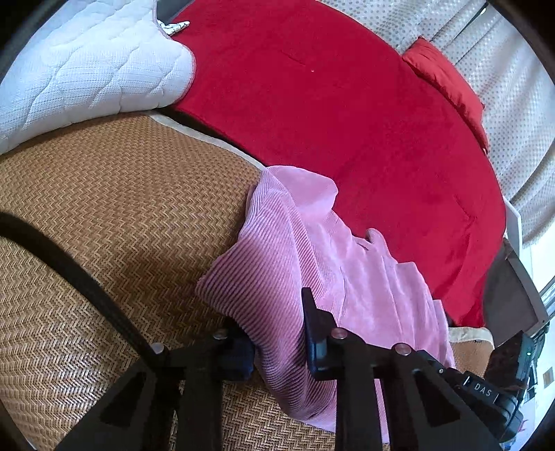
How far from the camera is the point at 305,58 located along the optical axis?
0.980 ft

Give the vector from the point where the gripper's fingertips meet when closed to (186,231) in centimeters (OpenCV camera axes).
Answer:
(-6.6, -3.9, 2.0)

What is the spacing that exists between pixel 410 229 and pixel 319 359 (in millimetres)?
386

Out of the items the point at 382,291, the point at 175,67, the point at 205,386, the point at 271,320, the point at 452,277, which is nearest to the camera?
the point at 205,386

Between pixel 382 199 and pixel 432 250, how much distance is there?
17.3cm

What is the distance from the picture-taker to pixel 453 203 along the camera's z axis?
14.26 inches

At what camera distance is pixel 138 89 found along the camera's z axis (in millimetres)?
222

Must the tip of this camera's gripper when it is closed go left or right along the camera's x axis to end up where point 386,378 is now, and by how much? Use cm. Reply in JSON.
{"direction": "right", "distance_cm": 4.0}

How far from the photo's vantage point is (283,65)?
0.296 meters

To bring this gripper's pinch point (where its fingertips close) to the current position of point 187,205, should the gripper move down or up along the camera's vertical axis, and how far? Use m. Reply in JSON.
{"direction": "up", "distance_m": 0.062}

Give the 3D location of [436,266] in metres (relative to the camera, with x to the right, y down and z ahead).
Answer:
(0.357, 0.063, 0.373)

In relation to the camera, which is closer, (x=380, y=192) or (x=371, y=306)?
(x=371, y=306)

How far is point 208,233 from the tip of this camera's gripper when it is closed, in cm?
7.3

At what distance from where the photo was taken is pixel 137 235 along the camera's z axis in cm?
12.3

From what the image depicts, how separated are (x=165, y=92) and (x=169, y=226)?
0.289m

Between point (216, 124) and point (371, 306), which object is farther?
point (216, 124)

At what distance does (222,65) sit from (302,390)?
0.445 meters

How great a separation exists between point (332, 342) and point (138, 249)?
0.406 feet

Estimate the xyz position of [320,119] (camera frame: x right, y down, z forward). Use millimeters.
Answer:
(77, -204, 320)

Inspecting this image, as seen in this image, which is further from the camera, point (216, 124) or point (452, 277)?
point (452, 277)

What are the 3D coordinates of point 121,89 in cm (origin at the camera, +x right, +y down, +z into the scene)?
(-22.6, -21.8, 19.3)

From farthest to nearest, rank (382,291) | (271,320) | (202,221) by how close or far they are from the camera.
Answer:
1. (382,291)
2. (202,221)
3. (271,320)

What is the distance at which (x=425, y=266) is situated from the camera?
0.371 m

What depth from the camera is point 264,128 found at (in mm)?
312

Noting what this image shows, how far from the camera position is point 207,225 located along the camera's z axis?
166 millimetres

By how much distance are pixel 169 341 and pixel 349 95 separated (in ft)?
1.442

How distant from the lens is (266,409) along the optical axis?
0.101 metres
